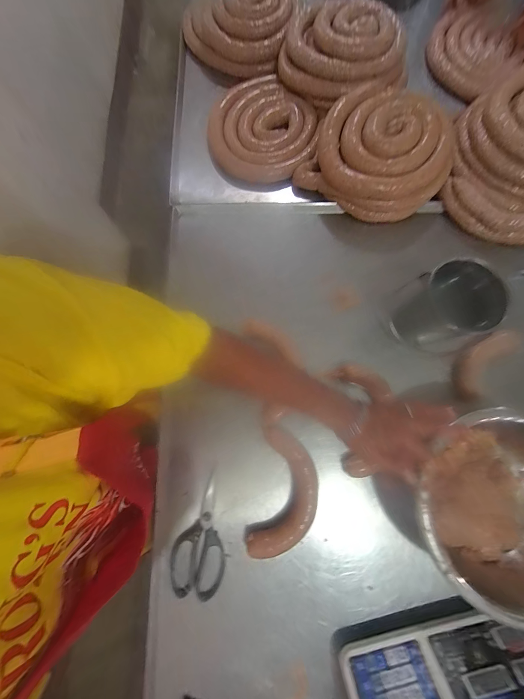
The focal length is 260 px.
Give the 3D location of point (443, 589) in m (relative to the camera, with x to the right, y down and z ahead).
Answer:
(0.315, 0.416, 0.443)

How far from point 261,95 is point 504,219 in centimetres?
65.5

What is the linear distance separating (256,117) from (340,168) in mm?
289

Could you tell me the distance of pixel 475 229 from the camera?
1.899 ft

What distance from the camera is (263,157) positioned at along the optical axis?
60.9 cm

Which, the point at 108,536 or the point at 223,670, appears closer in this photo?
the point at 108,536

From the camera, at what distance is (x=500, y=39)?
0.68 meters

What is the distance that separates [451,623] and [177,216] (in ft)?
3.02

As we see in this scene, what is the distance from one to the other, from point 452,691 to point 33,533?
1.925ft

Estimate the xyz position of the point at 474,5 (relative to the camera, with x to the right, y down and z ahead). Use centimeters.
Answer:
(61.4, -99.2, 73.7)

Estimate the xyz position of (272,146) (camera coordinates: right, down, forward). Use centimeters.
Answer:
(2.4, -49.1, 61.9)

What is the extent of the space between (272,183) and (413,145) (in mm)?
302

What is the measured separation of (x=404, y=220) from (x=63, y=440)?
73.0cm

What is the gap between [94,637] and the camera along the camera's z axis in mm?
1085

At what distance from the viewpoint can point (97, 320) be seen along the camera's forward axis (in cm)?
21.4

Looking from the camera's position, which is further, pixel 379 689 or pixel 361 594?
pixel 361 594

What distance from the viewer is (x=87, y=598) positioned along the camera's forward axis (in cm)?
22.8

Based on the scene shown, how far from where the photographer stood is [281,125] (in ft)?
2.14

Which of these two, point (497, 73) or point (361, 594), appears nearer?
point (361, 594)

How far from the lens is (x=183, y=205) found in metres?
0.60

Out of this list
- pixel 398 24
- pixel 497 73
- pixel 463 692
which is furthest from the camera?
pixel 497 73

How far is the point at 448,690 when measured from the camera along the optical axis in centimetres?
36.3

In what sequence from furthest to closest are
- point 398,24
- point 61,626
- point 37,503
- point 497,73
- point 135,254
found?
point 135,254, point 497,73, point 398,24, point 61,626, point 37,503
